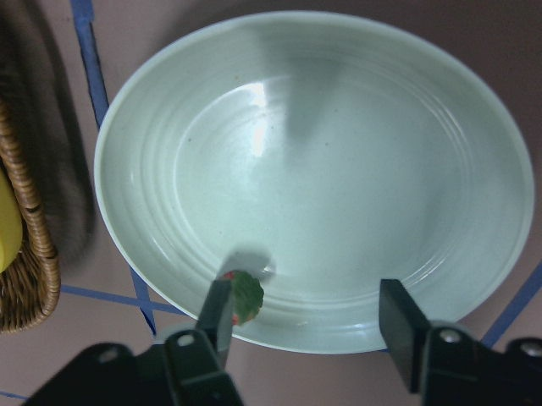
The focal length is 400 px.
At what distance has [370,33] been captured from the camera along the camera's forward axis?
0.423 ft

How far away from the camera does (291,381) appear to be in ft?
1.09

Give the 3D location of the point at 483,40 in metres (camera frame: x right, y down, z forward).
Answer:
(0.076, -0.060, 0.145)

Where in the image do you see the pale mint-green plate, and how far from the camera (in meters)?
(339, 169), 0.185 meters

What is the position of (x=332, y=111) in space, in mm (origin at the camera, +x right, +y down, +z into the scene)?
(23, -38, 165)

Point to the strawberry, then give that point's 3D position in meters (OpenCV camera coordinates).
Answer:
[246,296], at (-0.017, 0.053, 0.222)

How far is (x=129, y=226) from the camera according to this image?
0.21 m

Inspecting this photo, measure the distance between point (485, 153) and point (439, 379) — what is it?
4.17 inches

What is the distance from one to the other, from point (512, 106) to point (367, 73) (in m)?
0.06

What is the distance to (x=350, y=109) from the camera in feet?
0.54

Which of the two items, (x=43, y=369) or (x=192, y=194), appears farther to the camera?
(x=43, y=369)

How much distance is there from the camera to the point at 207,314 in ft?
0.40

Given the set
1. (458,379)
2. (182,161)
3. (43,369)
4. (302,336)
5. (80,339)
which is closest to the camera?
(458,379)

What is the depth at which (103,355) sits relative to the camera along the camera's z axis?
98 millimetres

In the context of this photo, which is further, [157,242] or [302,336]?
[302,336]

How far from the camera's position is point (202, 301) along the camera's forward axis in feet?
0.81

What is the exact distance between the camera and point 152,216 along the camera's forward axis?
213mm

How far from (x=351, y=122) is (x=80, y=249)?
19.8 centimetres

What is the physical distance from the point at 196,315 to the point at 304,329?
68 mm
